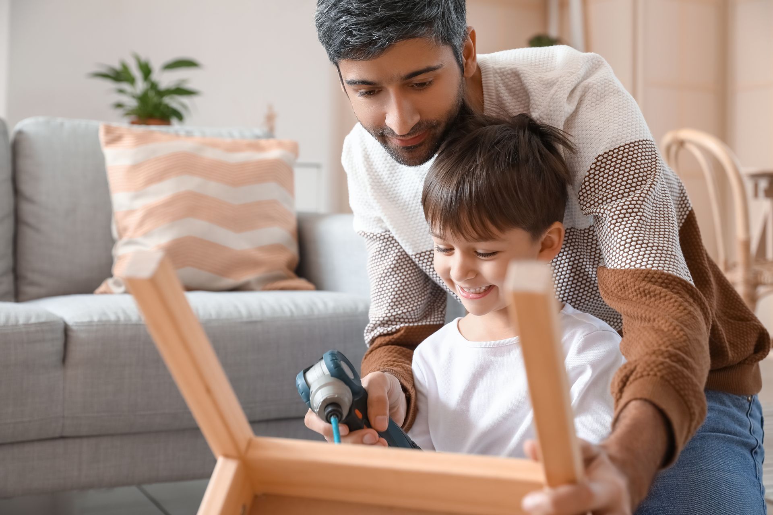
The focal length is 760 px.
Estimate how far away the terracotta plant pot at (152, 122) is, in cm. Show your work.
Endpoints: (130, 121), (170, 121)
Real size ≈ 15.9 cm
Size in pixels = 170 - 130 = 40 px
Depth = focal length × real size / size in pixels = 760 × 15.9 / 40 = 302.1 cm
